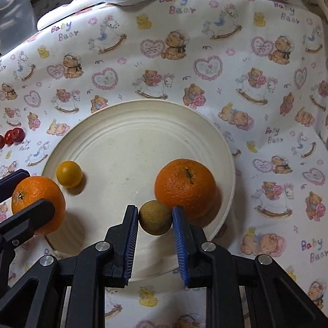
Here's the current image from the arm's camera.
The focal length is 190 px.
Is the small brown fruit at (155, 217) nearer the camera than the cloth-covered bench at (262, 85), or is it the reverse? The small brown fruit
I'm trying to tell which is farther from the camera, the small yellow-orange fruit at (69, 173) or the plate at (143, 115). The plate
Which has more distance from the camera: the surface at (106, 245) or the surface at (209, 48)? The surface at (209, 48)
Tell me the distance from the camera to the surface at (157, 135). Roughly is fine. 8 in
distance camera the surface at (144, 249)
Roughly is fine. 6 in
Where along the depth axis is the surface at (168, 227), counting from the camera? Roughly is fine. 5 in
